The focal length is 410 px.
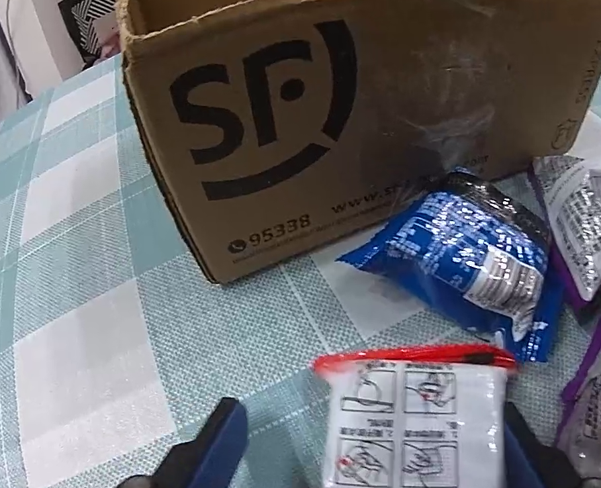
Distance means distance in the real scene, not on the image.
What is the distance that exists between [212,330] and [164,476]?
107 mm

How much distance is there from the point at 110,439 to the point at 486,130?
0.230 m

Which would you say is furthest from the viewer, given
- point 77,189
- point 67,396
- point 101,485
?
point 77,189

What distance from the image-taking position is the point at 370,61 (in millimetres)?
135

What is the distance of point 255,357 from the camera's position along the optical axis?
0.171 m

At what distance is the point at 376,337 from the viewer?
168 mm

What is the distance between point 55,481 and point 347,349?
155 mm

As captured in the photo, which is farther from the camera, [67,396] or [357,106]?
[67,396]

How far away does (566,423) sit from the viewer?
119 mm

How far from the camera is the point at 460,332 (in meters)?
0.163

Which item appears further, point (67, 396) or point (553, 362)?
point (67, 396)

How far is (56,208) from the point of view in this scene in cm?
27.0

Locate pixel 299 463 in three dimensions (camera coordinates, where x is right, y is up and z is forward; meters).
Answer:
(-0.003, -0.082, 0.138)

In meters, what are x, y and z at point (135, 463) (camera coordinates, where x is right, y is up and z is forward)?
(-0.075, -0.089, 0.146)

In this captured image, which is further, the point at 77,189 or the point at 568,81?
the point at 77,189

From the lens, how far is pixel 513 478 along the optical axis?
8.0 centimetres

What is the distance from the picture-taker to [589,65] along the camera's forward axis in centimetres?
16.9

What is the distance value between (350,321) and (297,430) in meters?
0.053

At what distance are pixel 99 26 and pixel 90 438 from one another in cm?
225.9

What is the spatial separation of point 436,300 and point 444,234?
2.7cm

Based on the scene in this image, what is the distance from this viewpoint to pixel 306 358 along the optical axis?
0.167 metres

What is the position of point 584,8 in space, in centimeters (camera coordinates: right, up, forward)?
(12.8, 12.2, 13.7)

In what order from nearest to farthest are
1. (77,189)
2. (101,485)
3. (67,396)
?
(101,485) < (67,396) < (77,189)
